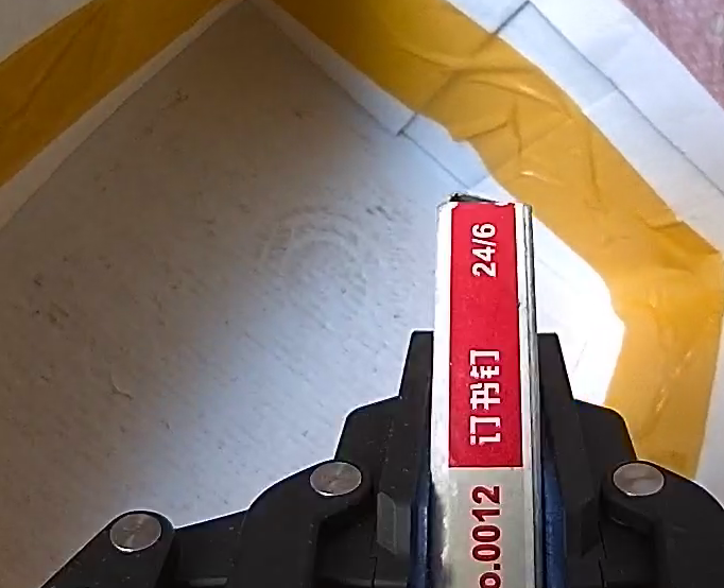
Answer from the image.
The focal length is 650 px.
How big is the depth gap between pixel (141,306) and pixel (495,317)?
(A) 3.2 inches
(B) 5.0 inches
(B)
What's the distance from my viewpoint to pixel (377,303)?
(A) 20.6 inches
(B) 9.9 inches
(B)
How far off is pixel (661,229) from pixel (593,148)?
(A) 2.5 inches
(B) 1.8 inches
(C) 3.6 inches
(B)
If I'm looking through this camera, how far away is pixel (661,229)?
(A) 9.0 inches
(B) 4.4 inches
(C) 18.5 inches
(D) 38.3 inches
(A)
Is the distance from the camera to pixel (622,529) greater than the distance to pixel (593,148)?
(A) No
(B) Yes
(A)
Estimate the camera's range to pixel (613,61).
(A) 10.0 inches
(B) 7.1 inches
(B)
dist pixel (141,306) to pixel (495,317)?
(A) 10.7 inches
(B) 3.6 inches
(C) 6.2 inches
(C)
